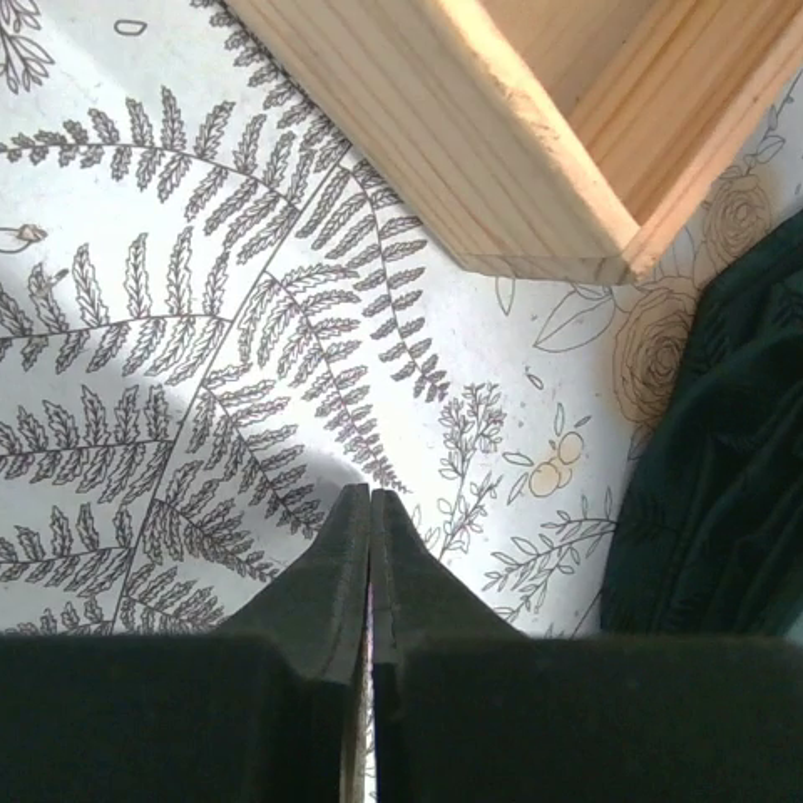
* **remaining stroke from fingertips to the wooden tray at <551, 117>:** 0.014 metres.
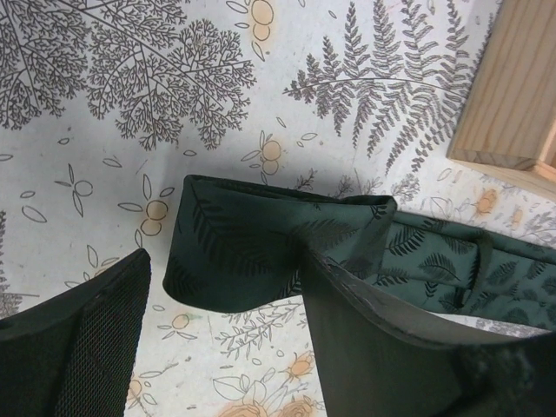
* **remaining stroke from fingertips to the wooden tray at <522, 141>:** 0.073 metres.
